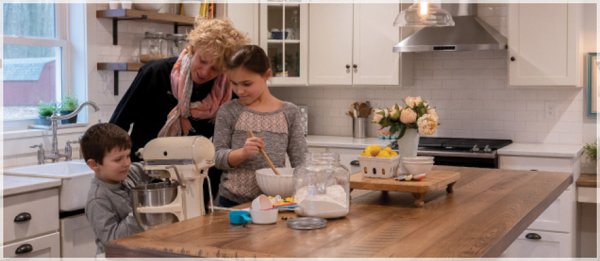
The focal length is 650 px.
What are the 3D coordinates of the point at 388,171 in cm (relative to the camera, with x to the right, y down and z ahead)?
(34, 16, 253)

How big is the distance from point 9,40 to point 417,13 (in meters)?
2.61

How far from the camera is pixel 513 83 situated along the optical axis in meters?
4.83

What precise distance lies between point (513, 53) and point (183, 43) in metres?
2.43

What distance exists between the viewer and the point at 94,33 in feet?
14.8

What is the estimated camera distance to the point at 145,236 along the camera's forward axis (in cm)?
189

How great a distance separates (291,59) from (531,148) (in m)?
2.07

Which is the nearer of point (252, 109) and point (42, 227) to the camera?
point (252, 109)

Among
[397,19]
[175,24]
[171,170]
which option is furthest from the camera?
[175,24]

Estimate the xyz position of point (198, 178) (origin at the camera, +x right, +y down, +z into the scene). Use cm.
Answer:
(-35, 17, 227)

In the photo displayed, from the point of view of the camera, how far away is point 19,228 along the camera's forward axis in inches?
128

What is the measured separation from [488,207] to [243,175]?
0.96m

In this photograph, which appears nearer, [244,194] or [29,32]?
[244,194]

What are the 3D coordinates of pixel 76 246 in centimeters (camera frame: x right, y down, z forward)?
(-122, 63, 357)

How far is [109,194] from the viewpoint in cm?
238

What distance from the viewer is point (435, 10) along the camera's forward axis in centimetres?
310

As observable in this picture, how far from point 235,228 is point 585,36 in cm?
379

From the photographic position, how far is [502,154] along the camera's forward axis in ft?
15.1

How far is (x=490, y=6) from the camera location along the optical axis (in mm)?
5164

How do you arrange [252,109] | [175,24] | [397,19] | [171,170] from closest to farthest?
[171,170]
[252,109]
[397,19]
[175,24]

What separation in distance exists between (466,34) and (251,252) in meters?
3.65

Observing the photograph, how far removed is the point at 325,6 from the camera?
5.44m

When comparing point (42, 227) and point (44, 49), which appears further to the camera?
point (44, 49)
